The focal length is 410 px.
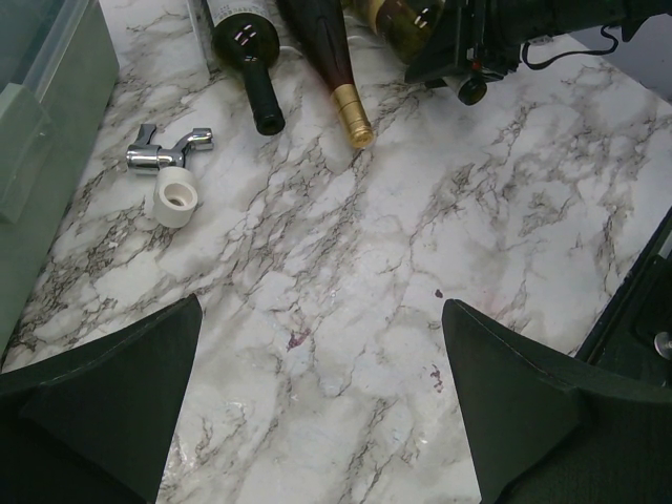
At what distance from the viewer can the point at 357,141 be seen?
43.2 centimetres

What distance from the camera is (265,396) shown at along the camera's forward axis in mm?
357

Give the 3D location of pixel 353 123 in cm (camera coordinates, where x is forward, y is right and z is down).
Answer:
(42.8, 1.4, -13.9)

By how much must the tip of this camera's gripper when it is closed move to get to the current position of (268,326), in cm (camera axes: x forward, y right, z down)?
(23.1, -5.9, 4.5)

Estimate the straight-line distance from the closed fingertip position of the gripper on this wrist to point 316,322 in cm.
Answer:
24.2

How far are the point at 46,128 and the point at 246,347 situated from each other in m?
0.24

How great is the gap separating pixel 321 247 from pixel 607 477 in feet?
1.19

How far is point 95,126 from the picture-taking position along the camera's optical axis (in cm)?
42.3

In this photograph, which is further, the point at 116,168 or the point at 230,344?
the point at 116,168

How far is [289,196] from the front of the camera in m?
0.43

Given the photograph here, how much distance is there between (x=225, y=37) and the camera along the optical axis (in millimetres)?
418

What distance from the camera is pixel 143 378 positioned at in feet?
0.35

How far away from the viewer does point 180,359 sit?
0.13 m

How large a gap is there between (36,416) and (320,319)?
0.32m

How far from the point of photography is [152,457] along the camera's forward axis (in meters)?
0.11

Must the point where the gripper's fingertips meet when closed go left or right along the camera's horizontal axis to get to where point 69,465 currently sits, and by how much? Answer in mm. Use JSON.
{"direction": "left", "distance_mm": 45}

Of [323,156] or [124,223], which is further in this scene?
[323,156]

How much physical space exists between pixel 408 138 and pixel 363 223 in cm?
12.8

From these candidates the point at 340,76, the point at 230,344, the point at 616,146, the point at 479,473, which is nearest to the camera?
the point at 479,473

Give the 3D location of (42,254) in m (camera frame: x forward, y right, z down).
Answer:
(0.366, -0.267, -0.002)

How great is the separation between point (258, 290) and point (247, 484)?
164 millimetres

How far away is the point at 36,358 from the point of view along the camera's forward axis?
0.35 m

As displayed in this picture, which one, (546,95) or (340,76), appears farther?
(546,95)

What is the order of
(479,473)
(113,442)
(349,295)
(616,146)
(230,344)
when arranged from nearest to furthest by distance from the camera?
(113,442) < (479,473) < (230,344) < (349,295) < (616,146)

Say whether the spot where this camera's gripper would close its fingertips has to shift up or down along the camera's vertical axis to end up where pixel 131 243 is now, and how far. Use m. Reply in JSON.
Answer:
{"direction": "up", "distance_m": 0.032}

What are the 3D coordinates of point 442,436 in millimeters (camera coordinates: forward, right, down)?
(362, 91, 159)

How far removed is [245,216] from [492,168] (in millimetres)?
290
